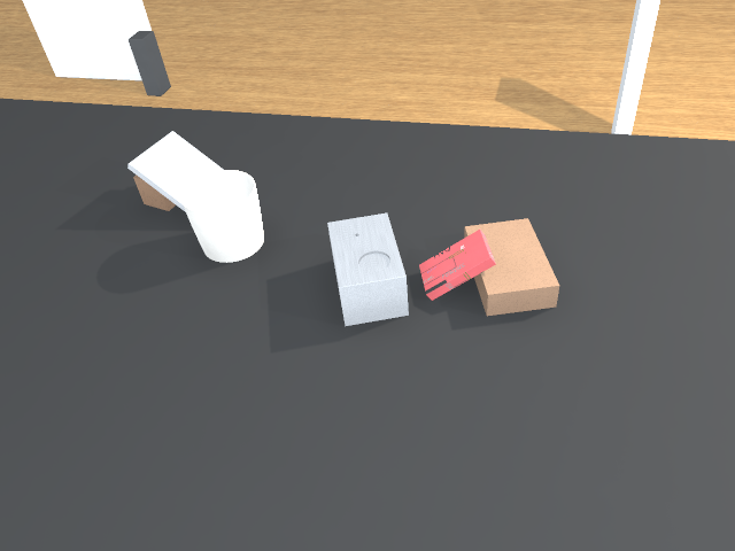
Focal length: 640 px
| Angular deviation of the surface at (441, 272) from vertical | 59 deg |
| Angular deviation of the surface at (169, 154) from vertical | 58 deg |
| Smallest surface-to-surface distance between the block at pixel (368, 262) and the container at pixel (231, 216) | 9 cm |
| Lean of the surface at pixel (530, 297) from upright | 0 deg |
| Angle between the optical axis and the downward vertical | 48 deg |
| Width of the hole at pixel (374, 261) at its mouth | 3 cm |
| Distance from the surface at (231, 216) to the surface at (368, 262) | 17 cm |
